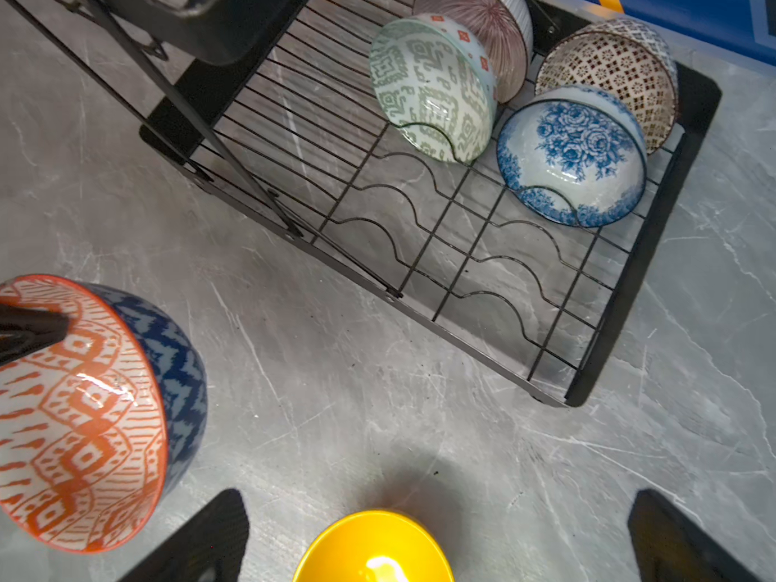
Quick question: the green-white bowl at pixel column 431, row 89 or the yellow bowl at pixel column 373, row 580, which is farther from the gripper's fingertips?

green-white bowl

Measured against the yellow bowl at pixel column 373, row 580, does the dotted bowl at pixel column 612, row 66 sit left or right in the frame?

right

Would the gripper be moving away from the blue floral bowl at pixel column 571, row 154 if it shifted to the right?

no

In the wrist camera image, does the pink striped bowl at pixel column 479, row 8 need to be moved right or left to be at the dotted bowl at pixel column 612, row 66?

right

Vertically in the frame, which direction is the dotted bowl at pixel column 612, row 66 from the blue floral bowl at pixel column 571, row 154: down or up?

up

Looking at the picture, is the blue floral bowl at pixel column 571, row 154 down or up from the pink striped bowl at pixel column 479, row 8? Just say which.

down

